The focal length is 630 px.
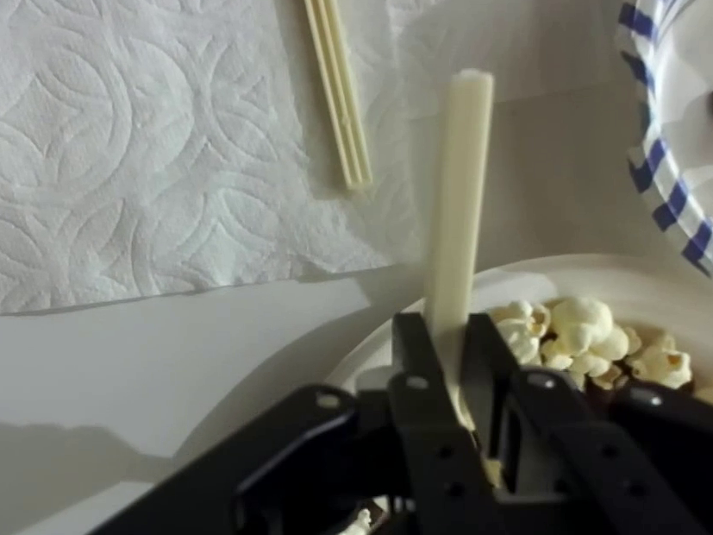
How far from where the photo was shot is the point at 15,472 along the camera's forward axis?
199mm

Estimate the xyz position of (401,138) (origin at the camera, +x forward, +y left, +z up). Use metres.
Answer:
(0.215, -0.015, 0.043)

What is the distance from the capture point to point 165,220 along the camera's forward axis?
8.02 inches

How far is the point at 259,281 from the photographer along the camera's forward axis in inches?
8.20

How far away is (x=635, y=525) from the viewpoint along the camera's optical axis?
0.267ft

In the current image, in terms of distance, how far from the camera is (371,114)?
8.38 inches

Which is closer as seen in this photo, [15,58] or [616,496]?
[616,496]

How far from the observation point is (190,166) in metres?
0.206

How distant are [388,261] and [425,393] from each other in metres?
0.091

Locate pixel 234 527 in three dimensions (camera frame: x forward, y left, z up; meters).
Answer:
(0.090, 0.018, -0.038)

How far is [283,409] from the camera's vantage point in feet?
0.387

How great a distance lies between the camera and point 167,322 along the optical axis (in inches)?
8.12

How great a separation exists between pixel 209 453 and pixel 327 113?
0.448ft

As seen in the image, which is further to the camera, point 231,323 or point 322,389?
point 231,323

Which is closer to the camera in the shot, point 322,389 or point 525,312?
point 322,389

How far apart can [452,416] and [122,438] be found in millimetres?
132

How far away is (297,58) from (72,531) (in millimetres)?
173

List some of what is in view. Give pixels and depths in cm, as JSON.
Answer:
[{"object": "white plate", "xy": [706, 317], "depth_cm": 20.9}, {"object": "patterned bowl", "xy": [684, 206], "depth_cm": 18.9}]
